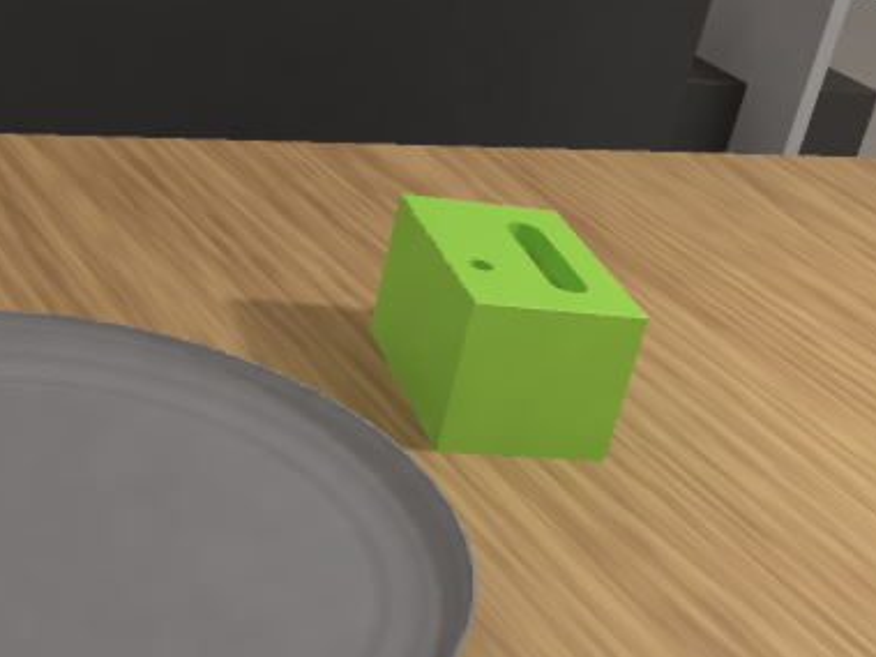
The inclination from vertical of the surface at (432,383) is 0 degrees.
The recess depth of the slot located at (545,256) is 0.9 centimeters.
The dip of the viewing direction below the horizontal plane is 23 degrees.
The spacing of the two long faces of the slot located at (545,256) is 1.4 centimeters.
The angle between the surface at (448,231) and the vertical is 90 degrees.
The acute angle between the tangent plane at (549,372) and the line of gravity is 0 degrees.
